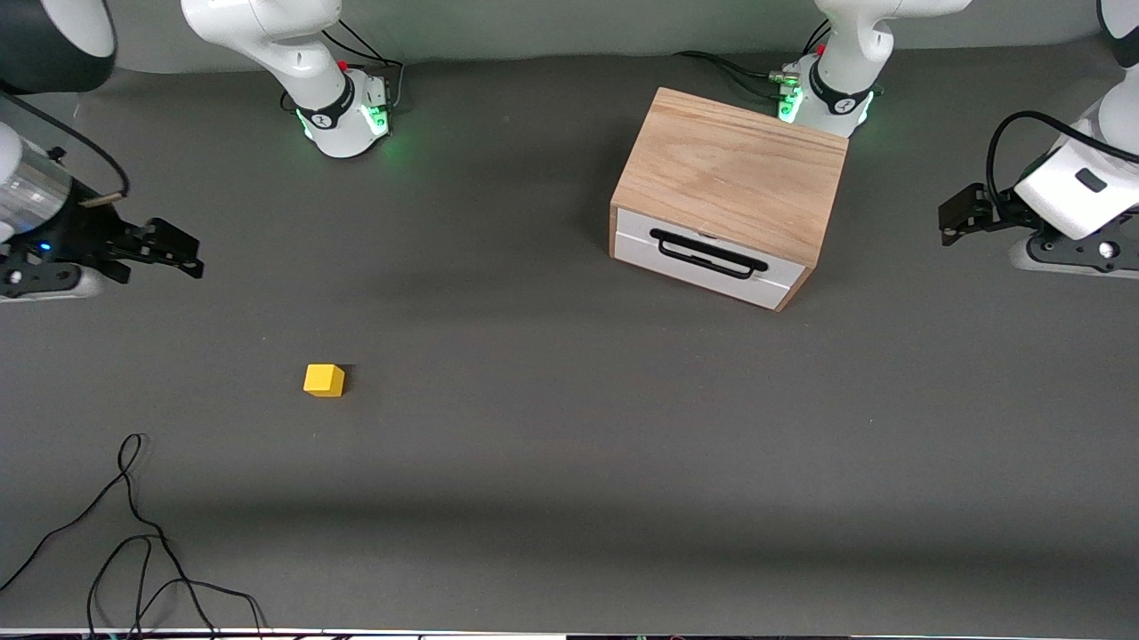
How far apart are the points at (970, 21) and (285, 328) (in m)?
1.572
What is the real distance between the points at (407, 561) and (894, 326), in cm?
96.5
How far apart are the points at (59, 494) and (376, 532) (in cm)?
59.1
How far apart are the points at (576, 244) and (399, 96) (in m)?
0.550
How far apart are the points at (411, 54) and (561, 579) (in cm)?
117.6
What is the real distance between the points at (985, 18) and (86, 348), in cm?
197.6
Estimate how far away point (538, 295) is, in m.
1.134
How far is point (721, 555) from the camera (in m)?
0.957
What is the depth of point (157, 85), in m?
1.371
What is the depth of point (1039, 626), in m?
0.897
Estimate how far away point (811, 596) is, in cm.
93.0
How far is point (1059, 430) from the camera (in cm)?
99.7
